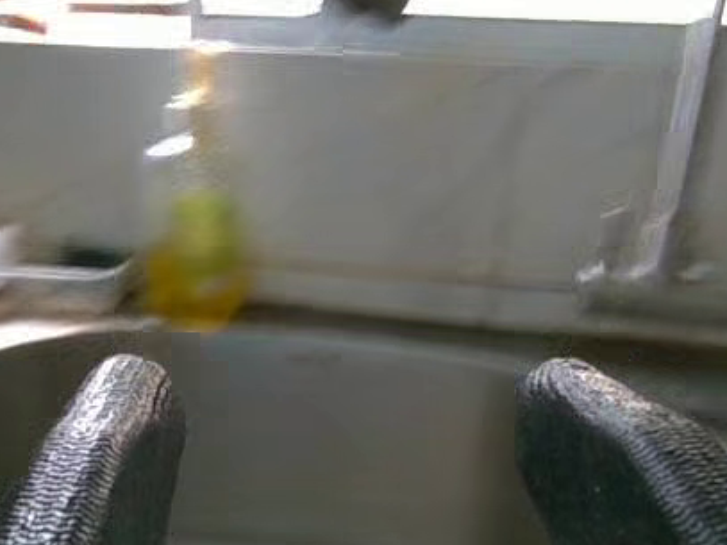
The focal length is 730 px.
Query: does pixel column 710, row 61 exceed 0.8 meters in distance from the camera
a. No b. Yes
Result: a. No
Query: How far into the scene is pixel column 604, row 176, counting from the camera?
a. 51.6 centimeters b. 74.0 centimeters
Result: a. 51.6 centimeters
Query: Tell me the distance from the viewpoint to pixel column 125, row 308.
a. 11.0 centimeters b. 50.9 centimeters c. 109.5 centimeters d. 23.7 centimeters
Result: b. 50.9 centimeters
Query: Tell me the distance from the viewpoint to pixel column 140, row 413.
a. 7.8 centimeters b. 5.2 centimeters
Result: a. 7.8 centimeters
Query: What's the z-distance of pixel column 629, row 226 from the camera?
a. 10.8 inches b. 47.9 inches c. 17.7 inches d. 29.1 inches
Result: c. 17.7 inches
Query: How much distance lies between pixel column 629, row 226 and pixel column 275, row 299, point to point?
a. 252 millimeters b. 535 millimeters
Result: a. 252 millimeters
